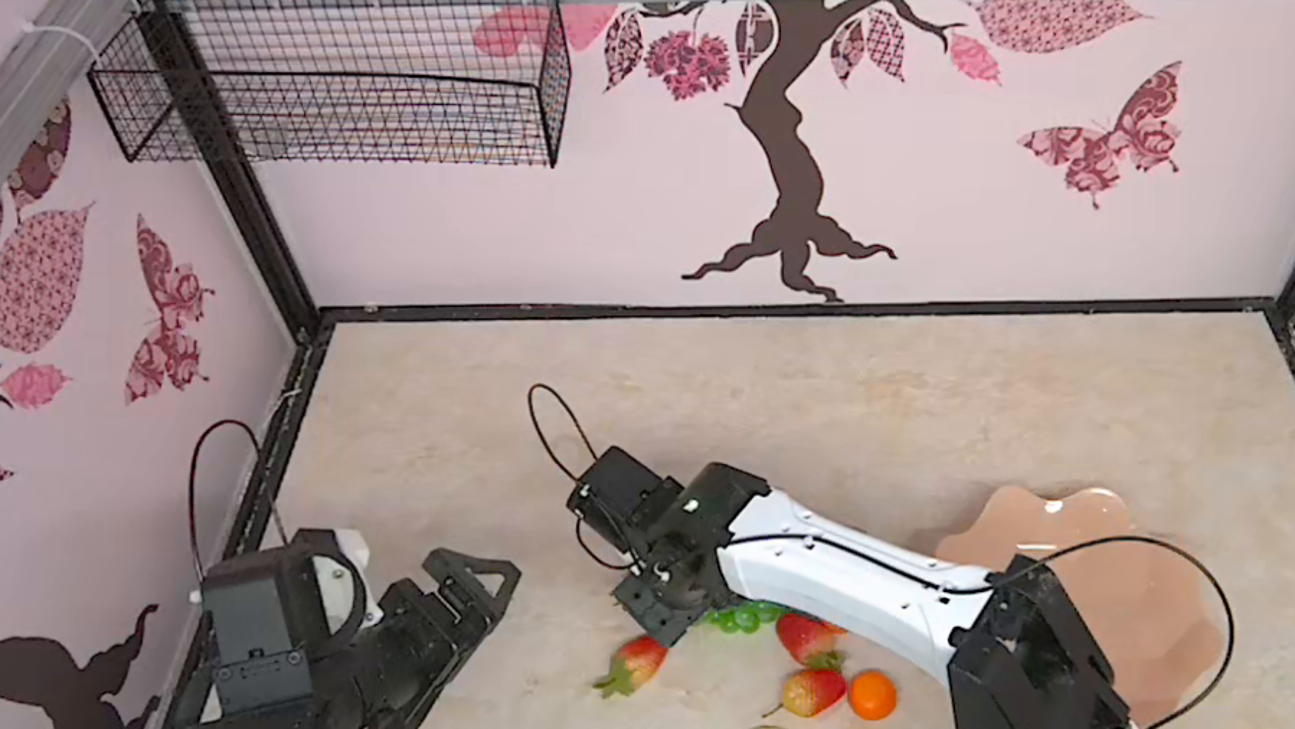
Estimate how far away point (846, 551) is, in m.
0.657
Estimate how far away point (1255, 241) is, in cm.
124.0
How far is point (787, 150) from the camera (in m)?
1.123
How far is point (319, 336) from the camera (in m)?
1.236
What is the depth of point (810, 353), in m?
1.210
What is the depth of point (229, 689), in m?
0.580
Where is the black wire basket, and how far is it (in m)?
(285, 30), 0.943 m
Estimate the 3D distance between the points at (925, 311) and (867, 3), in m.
0.388
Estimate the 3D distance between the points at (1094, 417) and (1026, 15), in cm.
42.4
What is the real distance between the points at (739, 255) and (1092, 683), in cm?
71.6
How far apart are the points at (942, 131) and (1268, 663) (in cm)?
61.3
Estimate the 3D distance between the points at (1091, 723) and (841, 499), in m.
0.469
